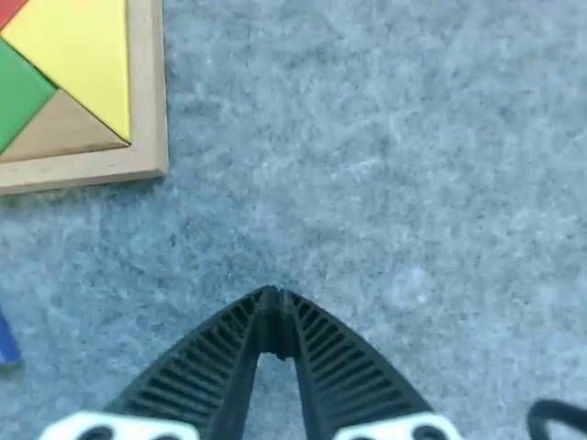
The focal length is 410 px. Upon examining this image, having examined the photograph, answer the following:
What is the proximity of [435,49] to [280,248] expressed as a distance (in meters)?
0.09

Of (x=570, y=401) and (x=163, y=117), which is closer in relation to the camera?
(x=570, y=401)

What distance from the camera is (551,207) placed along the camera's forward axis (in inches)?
5.24

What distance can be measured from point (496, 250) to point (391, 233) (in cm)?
3.3

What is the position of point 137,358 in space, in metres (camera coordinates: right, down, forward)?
(-0.056, 0.046, 0.139)

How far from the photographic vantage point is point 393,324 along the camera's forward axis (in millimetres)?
133

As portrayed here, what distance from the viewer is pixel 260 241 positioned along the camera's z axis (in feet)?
0.46

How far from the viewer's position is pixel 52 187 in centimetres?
14.9

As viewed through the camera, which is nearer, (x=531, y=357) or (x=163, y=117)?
(x=531, y=357)

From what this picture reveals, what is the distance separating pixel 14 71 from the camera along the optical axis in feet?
0.49

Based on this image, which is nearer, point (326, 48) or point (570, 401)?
point (570, 401)

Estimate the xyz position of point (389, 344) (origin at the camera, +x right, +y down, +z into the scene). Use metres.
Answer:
(0.027, 0.039, 0.132)

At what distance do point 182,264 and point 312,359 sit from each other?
6.7 centimetres

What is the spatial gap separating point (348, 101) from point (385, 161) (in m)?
0.03

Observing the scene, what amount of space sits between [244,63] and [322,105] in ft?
0.11

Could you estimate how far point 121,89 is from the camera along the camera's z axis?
0.14 metres

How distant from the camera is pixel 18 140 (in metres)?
0.14

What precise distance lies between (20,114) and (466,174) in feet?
0.51

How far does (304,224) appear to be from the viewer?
14.0 cm

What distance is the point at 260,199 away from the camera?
5.63 inches

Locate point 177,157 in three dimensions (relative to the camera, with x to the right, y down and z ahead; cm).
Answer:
(-4.5, -2.3, 14.9)
